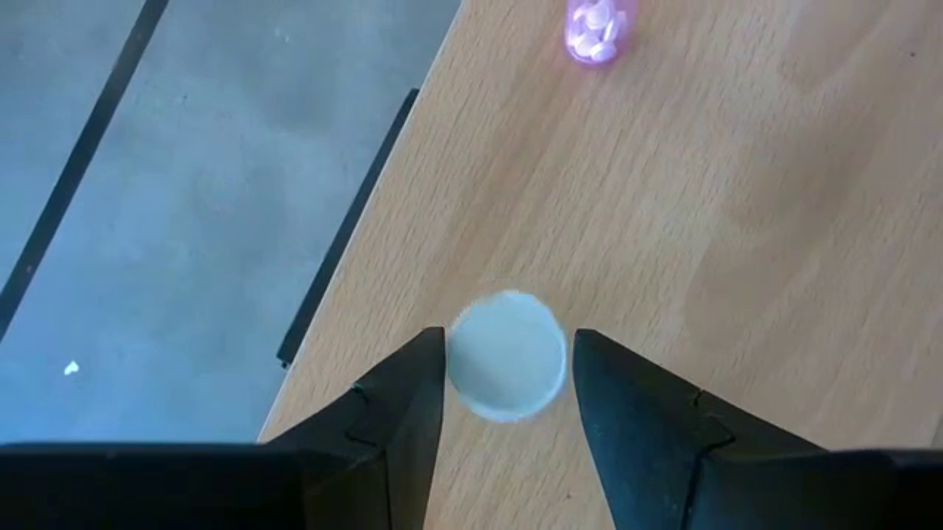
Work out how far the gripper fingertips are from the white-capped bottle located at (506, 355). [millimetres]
11 mm
